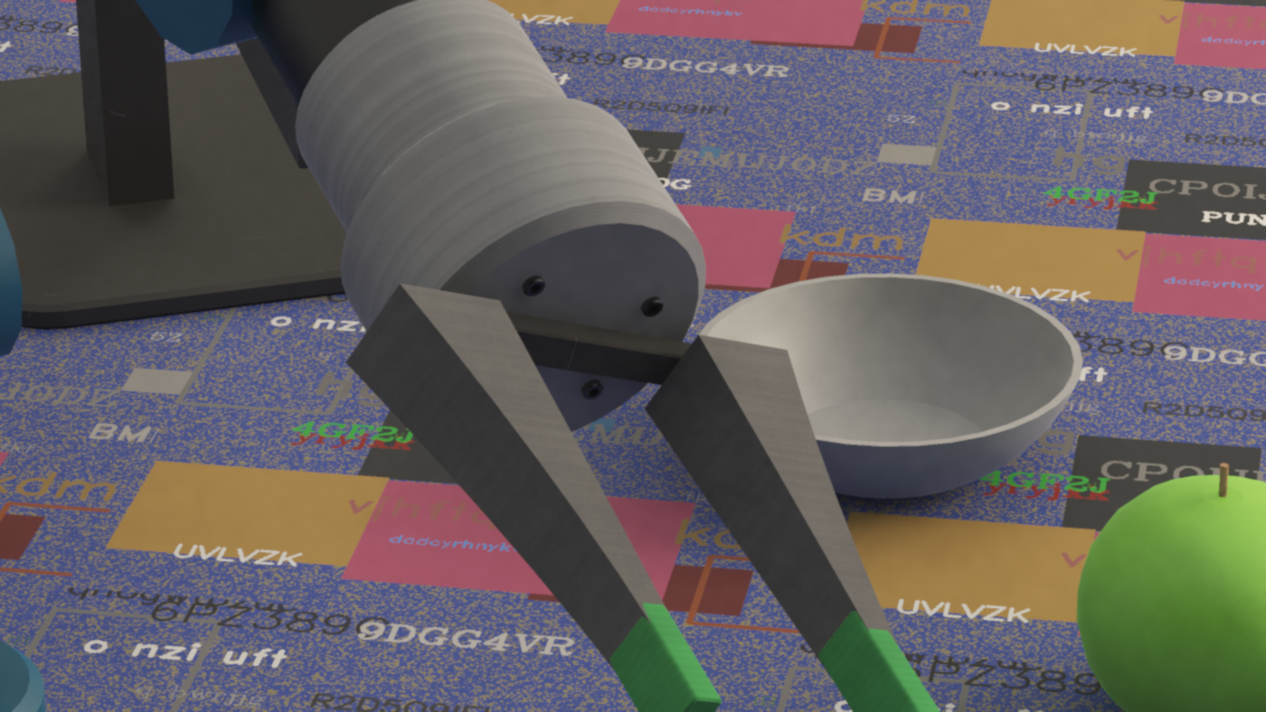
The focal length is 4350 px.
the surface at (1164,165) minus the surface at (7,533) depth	0.26 m
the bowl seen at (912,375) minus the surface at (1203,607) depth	0.25 m
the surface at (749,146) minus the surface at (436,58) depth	0.76 m
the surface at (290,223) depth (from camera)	1.63 m
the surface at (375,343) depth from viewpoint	0.89 m
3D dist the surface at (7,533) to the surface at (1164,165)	0.51 m
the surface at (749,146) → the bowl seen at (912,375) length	0.23 m
